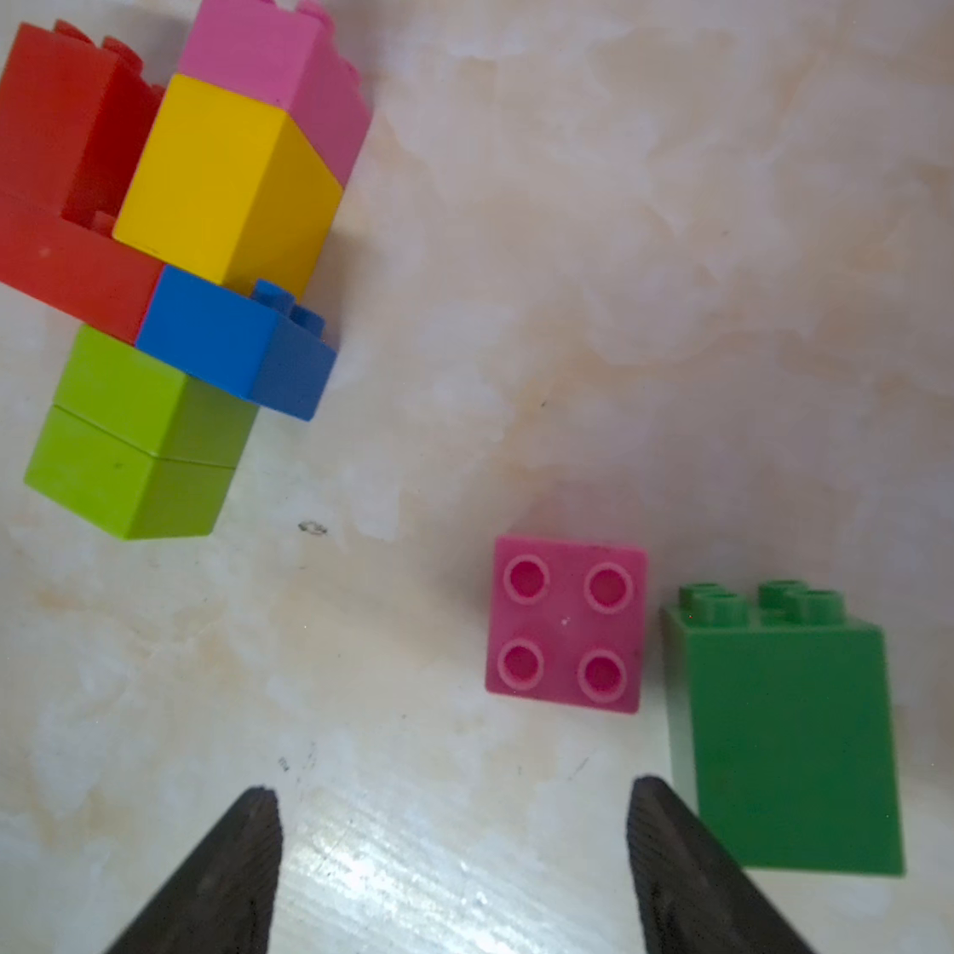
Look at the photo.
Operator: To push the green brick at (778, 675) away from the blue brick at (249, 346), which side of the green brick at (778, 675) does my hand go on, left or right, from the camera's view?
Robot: left
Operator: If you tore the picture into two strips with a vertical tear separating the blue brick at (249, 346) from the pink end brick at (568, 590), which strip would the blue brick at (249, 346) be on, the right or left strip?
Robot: left
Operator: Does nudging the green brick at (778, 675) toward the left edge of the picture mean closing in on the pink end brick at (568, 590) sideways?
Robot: yes
